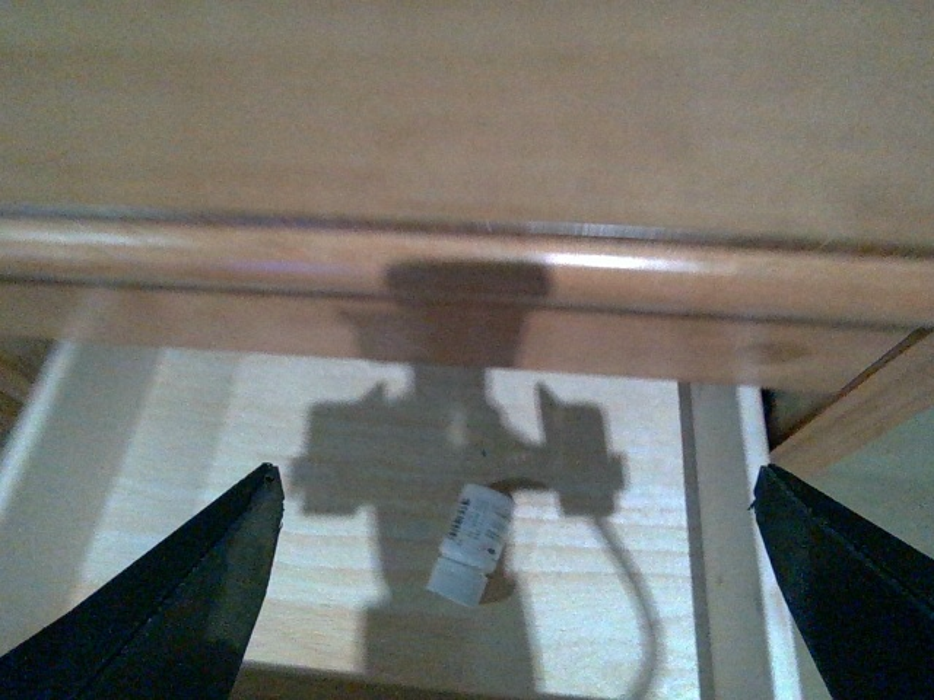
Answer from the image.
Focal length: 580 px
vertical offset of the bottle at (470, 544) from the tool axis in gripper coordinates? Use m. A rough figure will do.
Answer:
0.17 metres down
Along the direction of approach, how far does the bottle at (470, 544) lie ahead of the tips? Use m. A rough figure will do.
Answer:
About 0.14 metres
